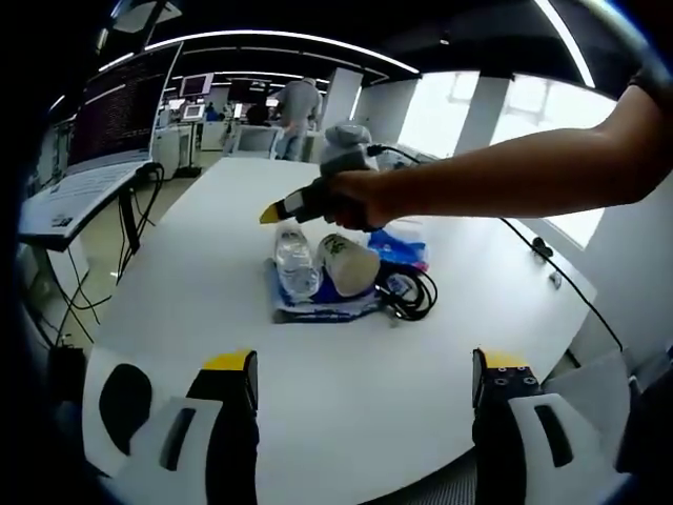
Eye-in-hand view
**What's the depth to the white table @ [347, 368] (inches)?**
9.1 in

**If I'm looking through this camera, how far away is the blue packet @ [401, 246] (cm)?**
45.0 cm

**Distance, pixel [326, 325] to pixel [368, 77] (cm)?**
645.5 cm

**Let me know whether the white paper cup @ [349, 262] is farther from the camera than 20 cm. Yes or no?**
Yes

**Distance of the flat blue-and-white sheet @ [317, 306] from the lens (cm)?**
28.6 cm

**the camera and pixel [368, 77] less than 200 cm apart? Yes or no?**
No

